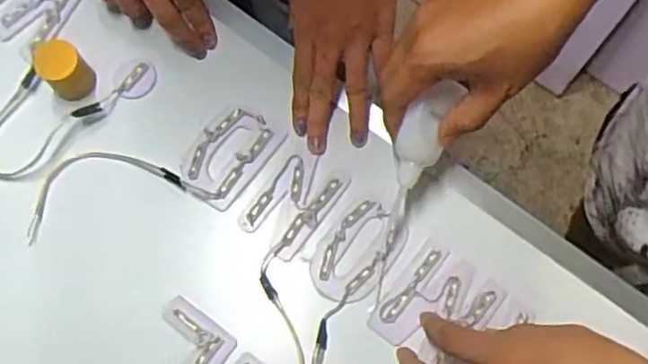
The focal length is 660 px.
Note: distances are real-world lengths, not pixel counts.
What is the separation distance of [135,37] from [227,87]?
0.087 metres

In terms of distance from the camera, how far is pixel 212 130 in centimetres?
51.9

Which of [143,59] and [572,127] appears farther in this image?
[572,127]

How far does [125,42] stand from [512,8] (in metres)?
0.314

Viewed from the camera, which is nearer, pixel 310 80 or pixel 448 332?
pixel 448 332

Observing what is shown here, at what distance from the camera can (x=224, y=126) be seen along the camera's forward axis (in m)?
0.520

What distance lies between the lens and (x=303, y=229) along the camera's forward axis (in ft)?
1.650

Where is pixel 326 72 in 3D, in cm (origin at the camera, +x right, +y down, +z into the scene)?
(0.2, -8.2, 49.0)

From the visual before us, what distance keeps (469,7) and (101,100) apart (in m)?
0.297

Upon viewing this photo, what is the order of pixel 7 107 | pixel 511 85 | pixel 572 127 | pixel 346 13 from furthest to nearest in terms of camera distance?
pixel 572 127, pixel 7 107, pixel 346 13, pixel 511 85

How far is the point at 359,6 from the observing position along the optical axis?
1.522 feet

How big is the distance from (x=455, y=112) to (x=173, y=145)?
0.721ft

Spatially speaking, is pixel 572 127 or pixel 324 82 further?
pixel 572 127

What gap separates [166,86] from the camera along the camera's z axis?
1.750ft

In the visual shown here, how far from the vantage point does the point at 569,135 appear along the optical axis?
1.338 meters

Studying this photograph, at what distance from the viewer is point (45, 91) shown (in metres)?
0.524

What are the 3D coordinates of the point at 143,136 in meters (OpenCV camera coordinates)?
(-0.142, -0.036, 0.518)

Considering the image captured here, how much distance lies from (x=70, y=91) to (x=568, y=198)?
1.047 meters

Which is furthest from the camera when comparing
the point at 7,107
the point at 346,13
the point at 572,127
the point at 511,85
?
the point at 572,127

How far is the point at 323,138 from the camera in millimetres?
516

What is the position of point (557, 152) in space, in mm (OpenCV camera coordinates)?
(474, -59, 1335)

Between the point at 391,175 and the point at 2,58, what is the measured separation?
1.092ft

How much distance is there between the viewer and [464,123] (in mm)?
437
